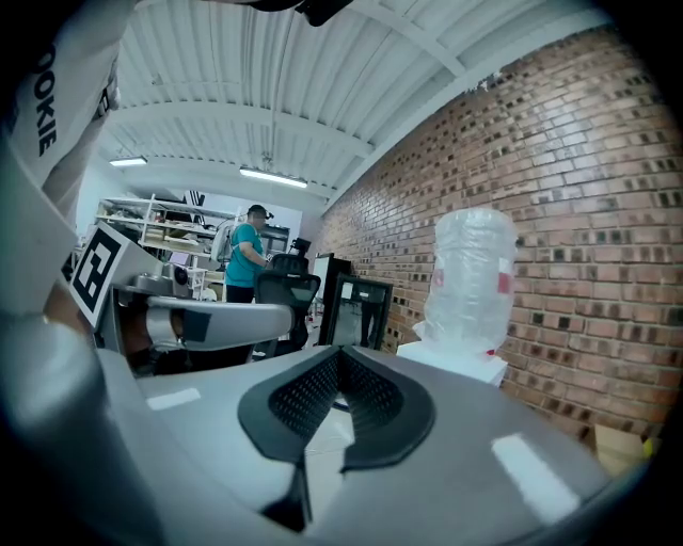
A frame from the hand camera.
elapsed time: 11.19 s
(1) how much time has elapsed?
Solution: 11.19 s have elapsed.
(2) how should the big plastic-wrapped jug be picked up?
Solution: grip it firmly with two hands or arms and keep it upright, since it could be heavy and the loose wrap may slip.
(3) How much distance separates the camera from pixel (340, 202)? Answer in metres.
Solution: 2.61 meters.
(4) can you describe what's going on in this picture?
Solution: it's a fisheye view from a gripper in a workshop-like room with a white ribbed ceiling and a brick wall on the right. a person in a teal shirt and dark cap stands near a black mesh-back chair, with cluttered shelves behind them. a big clear water jug wrapped in plastic sits on a white surface by the wall.
